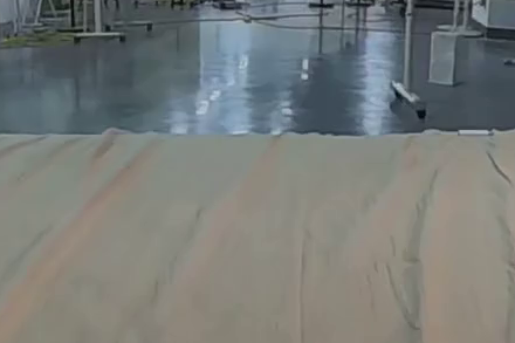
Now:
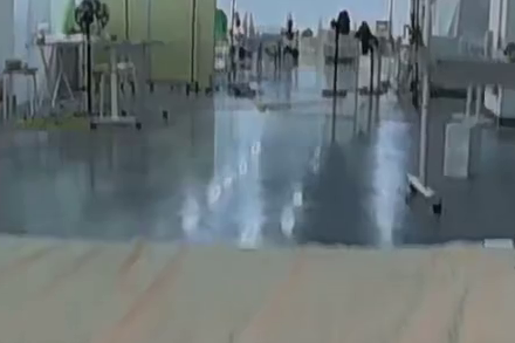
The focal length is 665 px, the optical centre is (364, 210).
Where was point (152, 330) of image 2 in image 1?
[121, 210]
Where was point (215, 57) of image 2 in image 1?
out of view
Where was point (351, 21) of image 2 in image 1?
out of view
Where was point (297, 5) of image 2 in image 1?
out of view
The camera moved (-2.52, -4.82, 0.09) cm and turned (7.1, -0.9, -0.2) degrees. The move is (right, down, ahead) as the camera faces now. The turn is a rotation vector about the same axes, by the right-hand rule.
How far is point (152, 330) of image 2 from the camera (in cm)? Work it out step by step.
In image 1: (121, 210)
Lens distortion: too large to triangulate
Estimated depth ≈ 73.2 cm
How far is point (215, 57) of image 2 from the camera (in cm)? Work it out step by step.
In image 1: out of view, so can't triangulate
Estimated depth ≈ 670.0 cm
